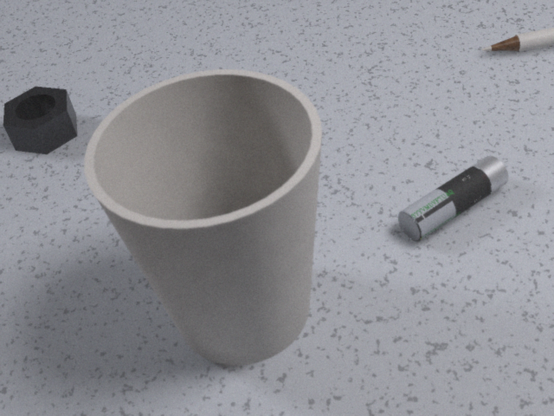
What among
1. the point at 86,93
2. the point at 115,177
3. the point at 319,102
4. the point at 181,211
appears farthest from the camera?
the point at 86,93

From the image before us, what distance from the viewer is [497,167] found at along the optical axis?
0.313 meters

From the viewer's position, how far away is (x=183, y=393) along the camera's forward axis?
0.884ft

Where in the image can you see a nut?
[43,128]

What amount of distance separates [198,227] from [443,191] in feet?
0.442

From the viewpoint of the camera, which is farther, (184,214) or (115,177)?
(184,214)

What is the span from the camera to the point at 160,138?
0.263m

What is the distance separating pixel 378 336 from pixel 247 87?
104 mm

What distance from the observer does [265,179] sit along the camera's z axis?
0.278 meters

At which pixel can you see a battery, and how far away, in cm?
(453, 198), 30.4 cm

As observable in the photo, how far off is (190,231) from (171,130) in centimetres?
6.8

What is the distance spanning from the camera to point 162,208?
0.901 feet

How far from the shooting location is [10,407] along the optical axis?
27.4 centimetres

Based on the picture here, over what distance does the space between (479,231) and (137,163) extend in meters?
0.143

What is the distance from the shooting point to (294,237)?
231 mm

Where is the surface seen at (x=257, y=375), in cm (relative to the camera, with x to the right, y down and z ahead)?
(-0.7, 6.1, 27.1)

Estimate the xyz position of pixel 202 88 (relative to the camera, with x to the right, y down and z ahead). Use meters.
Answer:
(-0.026, -0.041, 0.259)

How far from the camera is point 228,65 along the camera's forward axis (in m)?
0.412

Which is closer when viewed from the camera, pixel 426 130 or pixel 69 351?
pixel 69 351
